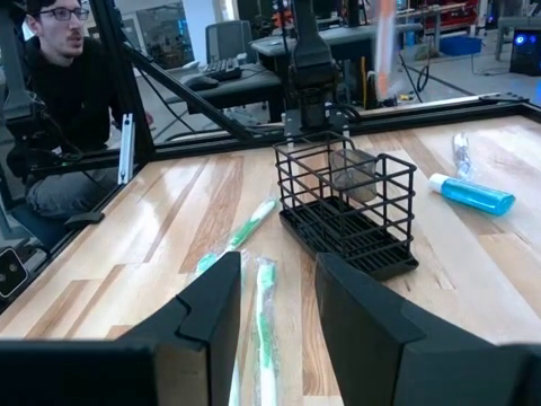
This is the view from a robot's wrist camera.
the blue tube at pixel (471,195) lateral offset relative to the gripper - Right by 9.7 inches
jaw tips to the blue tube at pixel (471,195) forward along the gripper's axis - 11.5 inches
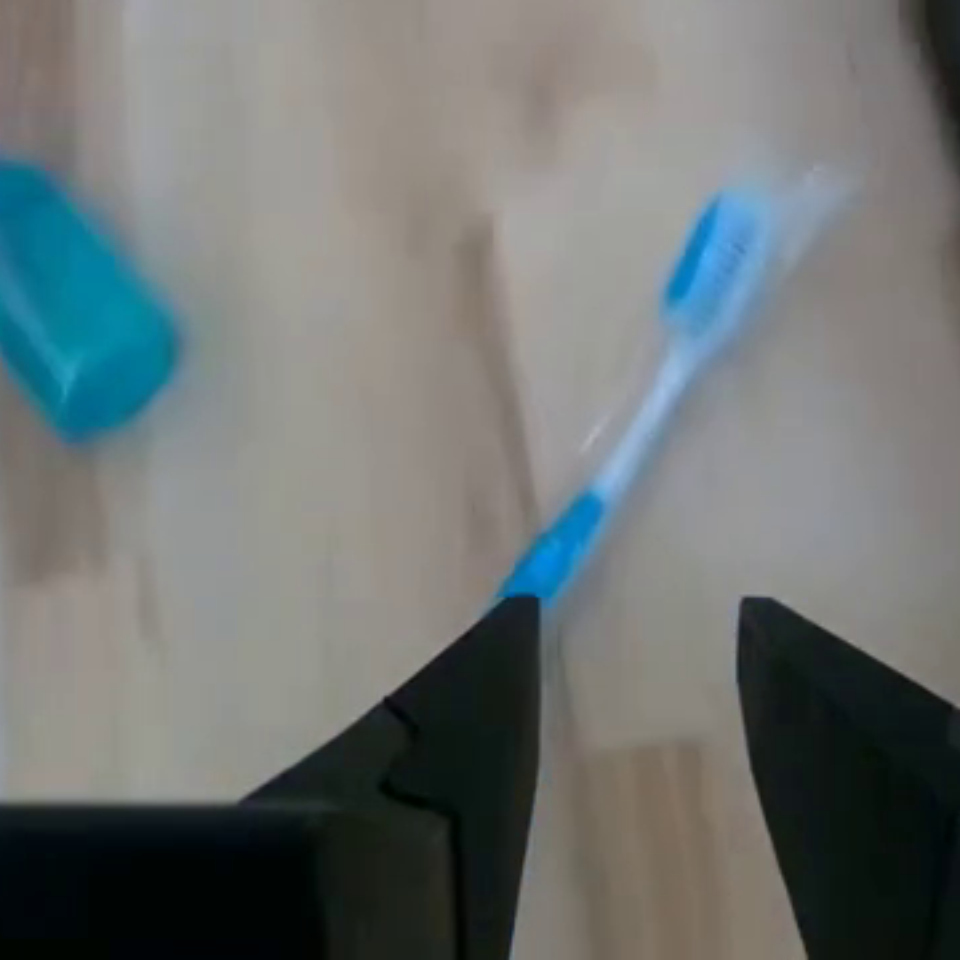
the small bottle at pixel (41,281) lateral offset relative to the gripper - Left by 5.0 inches
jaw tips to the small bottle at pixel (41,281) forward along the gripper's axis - 4.0 inches
